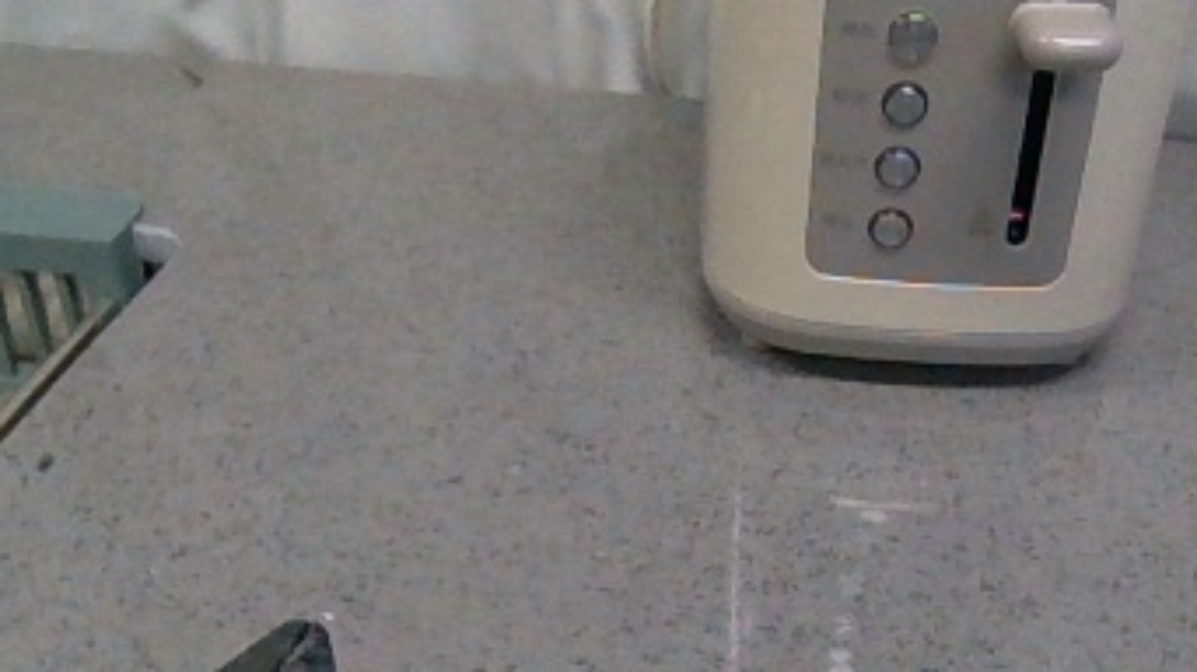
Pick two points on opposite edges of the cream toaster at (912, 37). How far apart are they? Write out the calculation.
True size: about 14.3 cm
Edges: (713, 22), (1174, 57)
Size in pixels = sqrt((1174 - 713)^2 + (57 - 22)^2) = 462 px
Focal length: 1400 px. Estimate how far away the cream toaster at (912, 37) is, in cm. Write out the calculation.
Depth = focal length * true size / size in pixels = 1400 * 14.3 / 462 = 43.3 cm
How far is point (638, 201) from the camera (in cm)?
61.7
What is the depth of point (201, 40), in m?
0.72
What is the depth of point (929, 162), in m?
0.44
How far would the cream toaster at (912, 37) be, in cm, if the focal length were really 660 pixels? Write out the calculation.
Depth = focal length * true size / size in pixels = 660 * 14.3 / 462 = 20.4 cm
